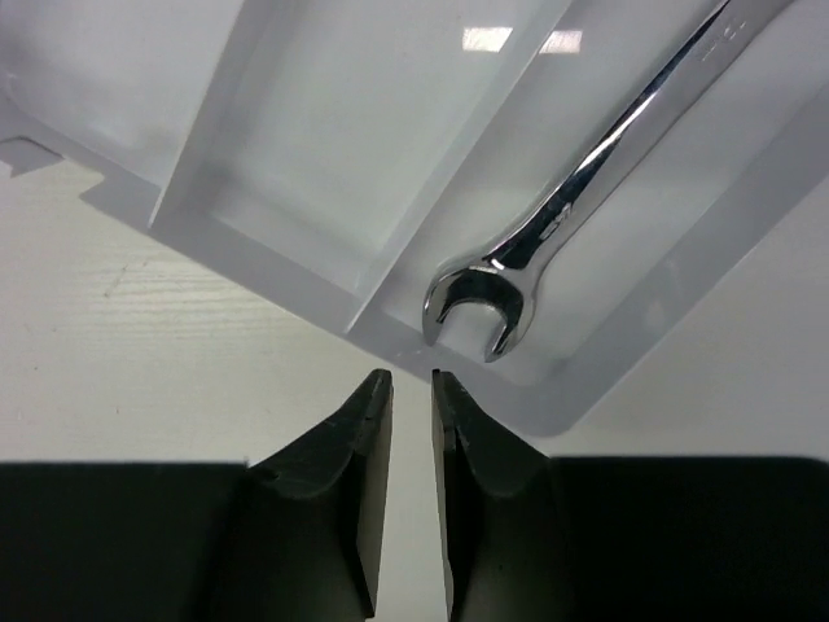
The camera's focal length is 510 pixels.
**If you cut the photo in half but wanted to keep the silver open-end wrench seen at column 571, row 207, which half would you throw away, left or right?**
left

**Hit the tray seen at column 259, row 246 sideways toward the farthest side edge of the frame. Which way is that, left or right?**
right

